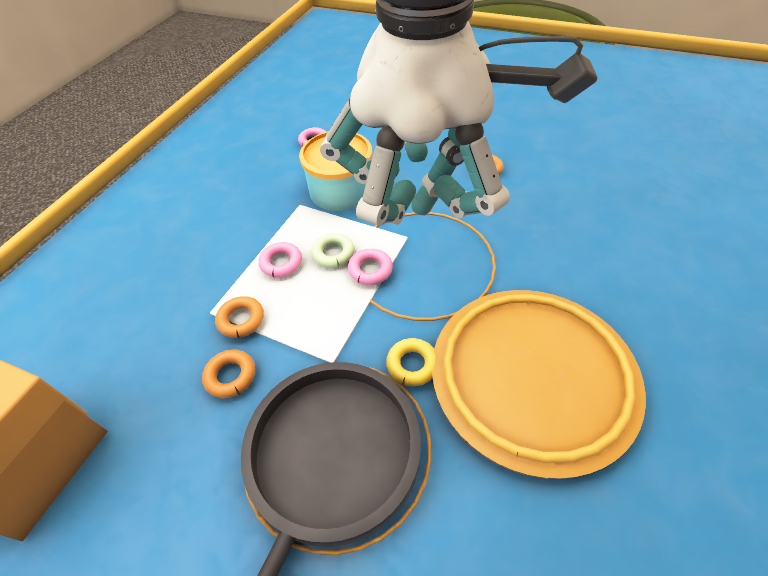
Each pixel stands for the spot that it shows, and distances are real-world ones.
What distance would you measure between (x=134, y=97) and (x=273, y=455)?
7.994ft

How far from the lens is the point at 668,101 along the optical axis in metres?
0.837

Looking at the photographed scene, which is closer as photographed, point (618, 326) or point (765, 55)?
point (618, 326)

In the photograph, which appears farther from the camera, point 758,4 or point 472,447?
point 758,4

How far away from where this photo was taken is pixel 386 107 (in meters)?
0.295

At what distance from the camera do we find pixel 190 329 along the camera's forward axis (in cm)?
57.5

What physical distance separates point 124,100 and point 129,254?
207.6cm

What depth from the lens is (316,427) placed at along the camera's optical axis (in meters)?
0.482

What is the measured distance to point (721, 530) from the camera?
0.414 m

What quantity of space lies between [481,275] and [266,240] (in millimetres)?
307

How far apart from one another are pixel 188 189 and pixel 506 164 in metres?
0.514

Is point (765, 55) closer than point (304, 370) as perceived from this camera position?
No

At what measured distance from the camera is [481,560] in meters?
0.408

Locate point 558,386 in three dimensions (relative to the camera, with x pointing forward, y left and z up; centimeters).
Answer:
(48.7, -18.4, -10.4)

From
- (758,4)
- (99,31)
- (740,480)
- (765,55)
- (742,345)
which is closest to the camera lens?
(740,480)

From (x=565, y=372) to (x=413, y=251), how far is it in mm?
253

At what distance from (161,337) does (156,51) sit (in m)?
2.675

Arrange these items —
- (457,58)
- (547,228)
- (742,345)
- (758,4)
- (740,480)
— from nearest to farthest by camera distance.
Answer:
(457,58) < (740,480) < (742,345) < (547,228) < (758,4)

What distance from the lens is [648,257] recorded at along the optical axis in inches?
24.16

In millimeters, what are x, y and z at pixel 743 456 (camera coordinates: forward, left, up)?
(453, -352, -165)

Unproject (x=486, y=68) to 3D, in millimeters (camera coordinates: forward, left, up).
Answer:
(299, -66, 142)

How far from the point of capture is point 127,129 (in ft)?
6.997

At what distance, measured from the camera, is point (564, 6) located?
5.518 ft
